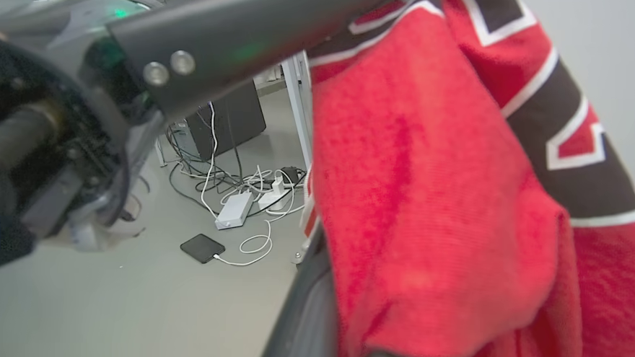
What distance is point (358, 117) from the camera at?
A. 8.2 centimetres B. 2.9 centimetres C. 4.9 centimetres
A. 8.2 centimetres
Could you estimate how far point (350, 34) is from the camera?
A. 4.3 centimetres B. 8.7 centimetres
B. 8.7 centimetres
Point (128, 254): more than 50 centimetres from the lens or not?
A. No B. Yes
B. Yes
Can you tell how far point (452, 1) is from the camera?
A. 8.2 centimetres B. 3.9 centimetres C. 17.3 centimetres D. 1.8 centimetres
A. 8.2 centimetres
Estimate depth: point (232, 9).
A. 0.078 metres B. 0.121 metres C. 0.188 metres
A. 0.078 metres
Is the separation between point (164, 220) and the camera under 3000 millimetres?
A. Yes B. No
A. Yes
